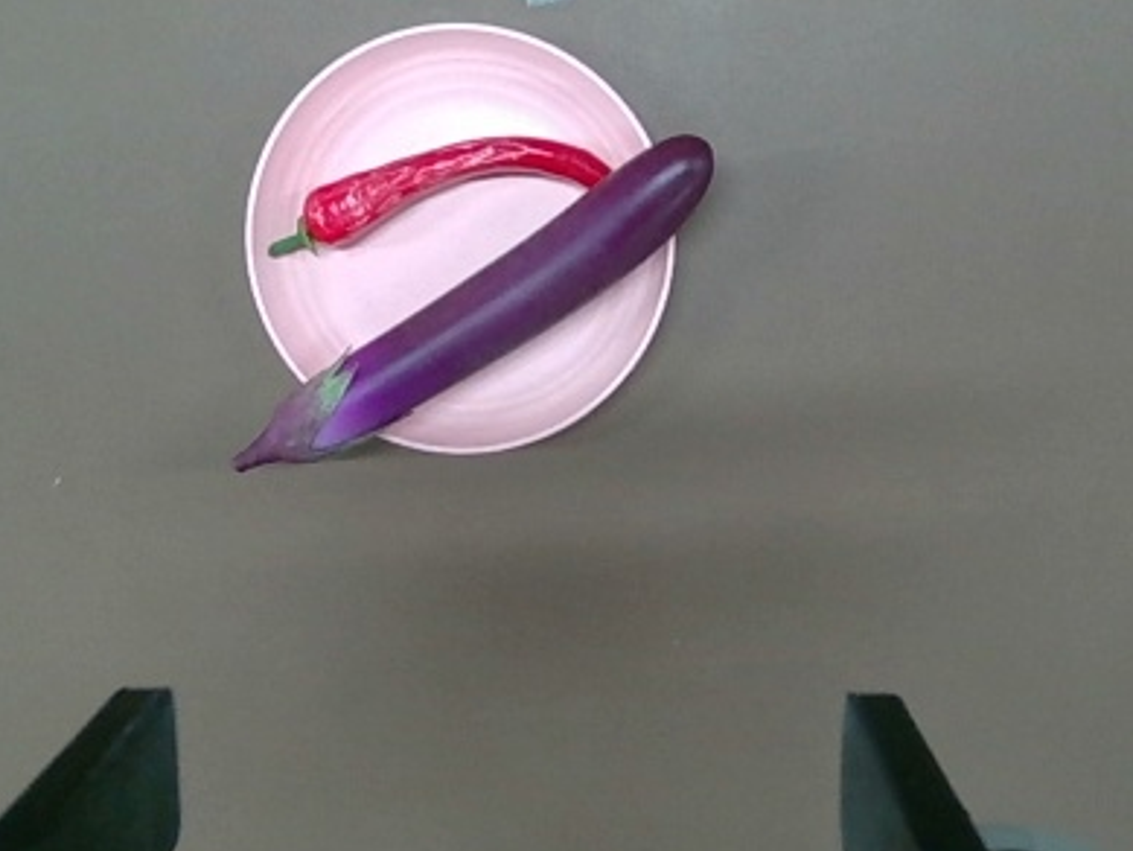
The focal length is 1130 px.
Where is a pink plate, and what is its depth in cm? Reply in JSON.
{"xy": [432, 85], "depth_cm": 52.5}
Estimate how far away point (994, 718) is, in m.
0.55
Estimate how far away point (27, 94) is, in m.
0.54
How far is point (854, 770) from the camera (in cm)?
14.4
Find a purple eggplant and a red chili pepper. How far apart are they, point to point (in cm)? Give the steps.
Purple eggplant: pixel (618, 225), depth ≈ 49.2 cm
Red chili pepper: pixel (348, 205), depth ≈ 52.2 cm
Gap in the image plane ≈ 12.5 cm
Depth gap = 52.2 - 49.2 = 3.0 cm
Total distance = √(gap in the image plane² + depth gap²) = √(12.5² + 3.0²) = 12.9 cm
